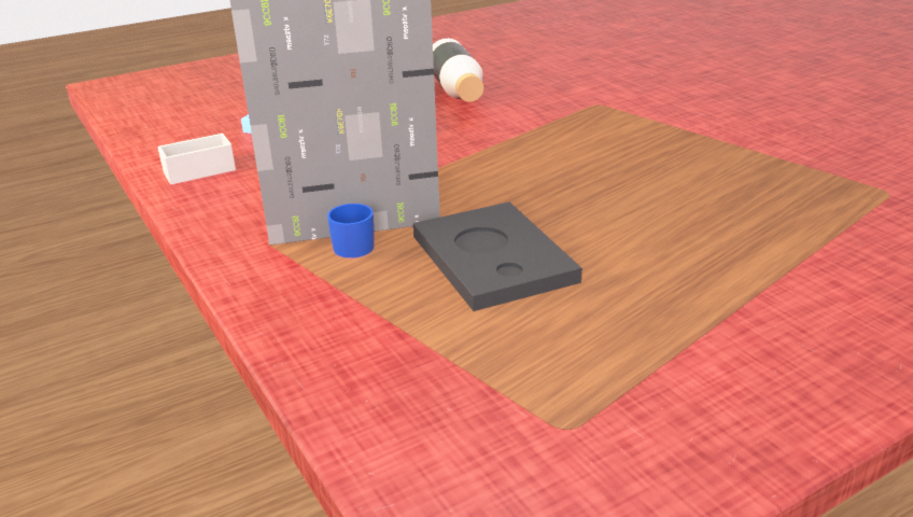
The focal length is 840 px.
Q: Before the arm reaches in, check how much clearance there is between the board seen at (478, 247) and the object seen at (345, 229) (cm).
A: about 3 cm
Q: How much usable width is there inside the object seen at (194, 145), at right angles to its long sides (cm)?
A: about 3 cm
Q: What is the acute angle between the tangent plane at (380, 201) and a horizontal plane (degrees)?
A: about 90°
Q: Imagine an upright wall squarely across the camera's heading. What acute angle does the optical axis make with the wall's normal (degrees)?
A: about 31°
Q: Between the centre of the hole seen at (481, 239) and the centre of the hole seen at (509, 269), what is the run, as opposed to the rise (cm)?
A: about 5 cm
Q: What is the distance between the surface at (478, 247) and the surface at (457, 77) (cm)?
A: about 35 cm
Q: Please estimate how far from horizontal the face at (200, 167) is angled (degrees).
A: about 90°
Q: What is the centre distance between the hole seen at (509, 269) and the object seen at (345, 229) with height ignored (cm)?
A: about 14 cm
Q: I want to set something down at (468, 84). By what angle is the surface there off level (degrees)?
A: about 89°
